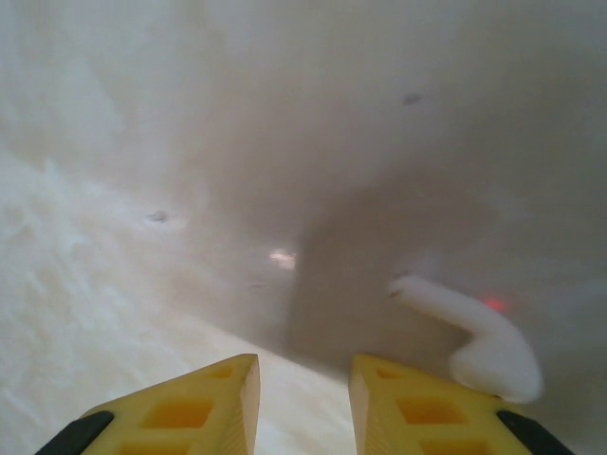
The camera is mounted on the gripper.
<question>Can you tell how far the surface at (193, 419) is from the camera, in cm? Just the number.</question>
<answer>7.2</answer>
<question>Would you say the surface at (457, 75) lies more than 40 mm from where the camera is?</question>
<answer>Yes</answer>
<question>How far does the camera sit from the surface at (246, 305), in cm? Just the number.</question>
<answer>10.1</answer>
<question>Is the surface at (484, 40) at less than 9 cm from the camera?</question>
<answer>Yes</answer>
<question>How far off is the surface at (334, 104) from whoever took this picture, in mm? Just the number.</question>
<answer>76</answer>
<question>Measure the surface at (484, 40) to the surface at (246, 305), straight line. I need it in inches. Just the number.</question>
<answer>3.2</answer>
